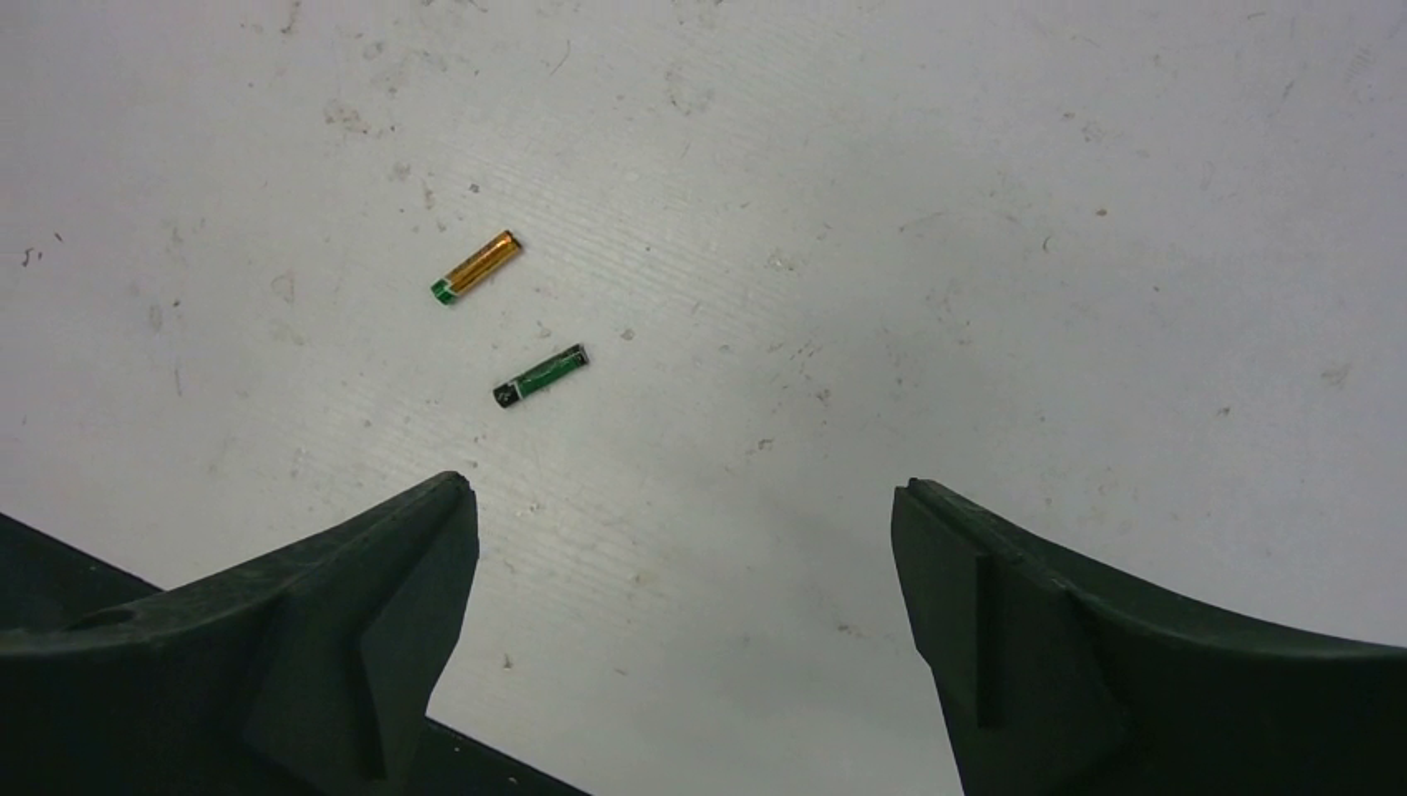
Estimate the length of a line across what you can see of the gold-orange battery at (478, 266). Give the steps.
True size ≈ 4.3 cm
Edge pixels: (436, 298), (515, 238)
Size in pixels = √((515 − 436)² + (298 − 238)²) = 99 px
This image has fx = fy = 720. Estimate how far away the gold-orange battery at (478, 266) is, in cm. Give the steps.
Distance from the camera = focal length × true size / size in pixels = 720 × 4.3 / 99 = 31.3 cm
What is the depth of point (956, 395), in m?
0.323
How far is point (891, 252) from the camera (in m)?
0.322
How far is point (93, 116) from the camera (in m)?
0.317
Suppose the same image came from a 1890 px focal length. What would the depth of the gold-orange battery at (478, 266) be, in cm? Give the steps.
Distance from the camera = focal length × true size / size in pixels = 1890 × 4.3 / 99 = 82.1 cm
